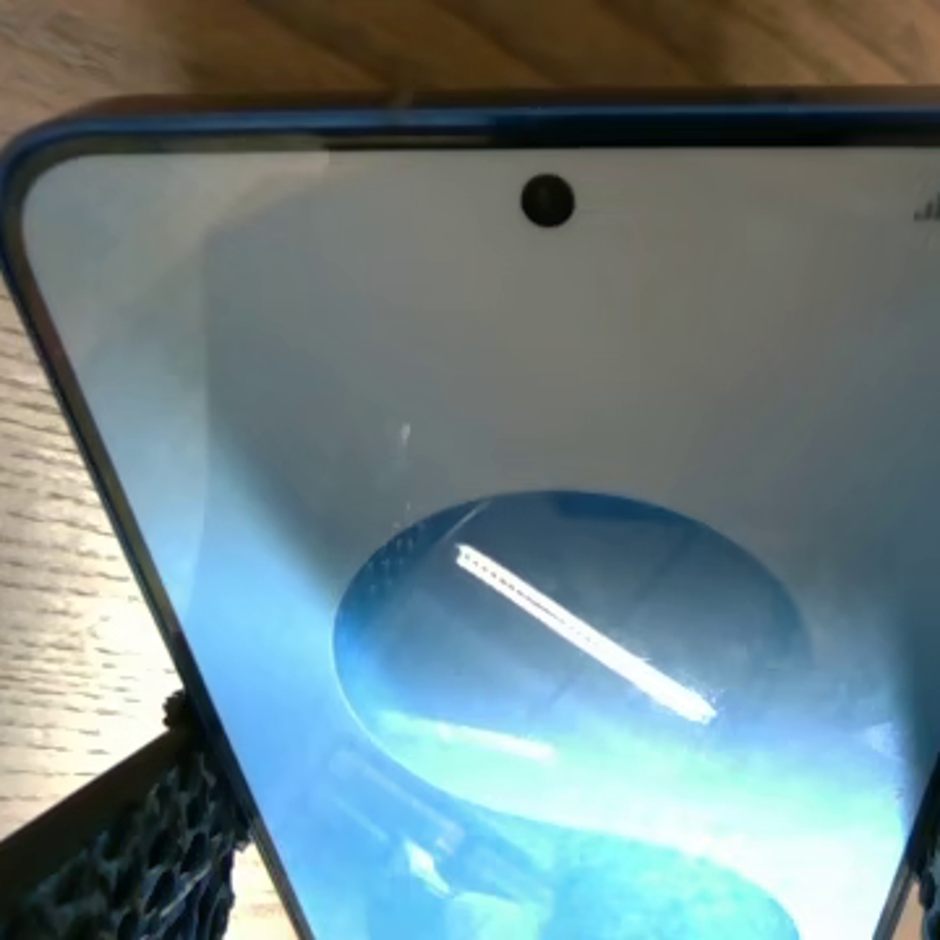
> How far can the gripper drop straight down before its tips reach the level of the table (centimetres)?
The drop is 8.7cm.
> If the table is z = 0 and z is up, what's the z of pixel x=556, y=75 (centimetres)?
Its height is 0.0cm.
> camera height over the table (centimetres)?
It's 15.1cm up.
